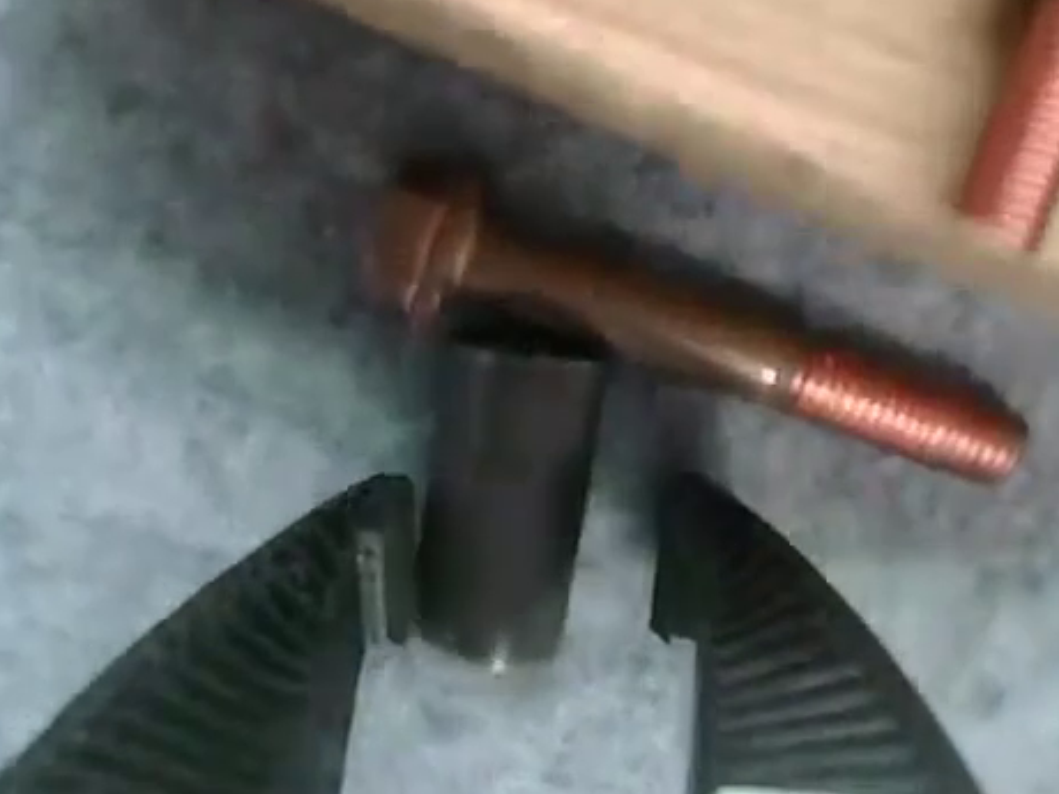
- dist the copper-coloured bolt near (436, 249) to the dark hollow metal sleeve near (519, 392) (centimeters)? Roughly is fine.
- 2cm
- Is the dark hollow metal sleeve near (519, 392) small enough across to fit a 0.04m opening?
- yep
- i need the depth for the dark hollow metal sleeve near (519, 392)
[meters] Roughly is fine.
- 0.11m
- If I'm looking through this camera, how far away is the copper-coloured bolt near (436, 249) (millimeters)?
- 113mm
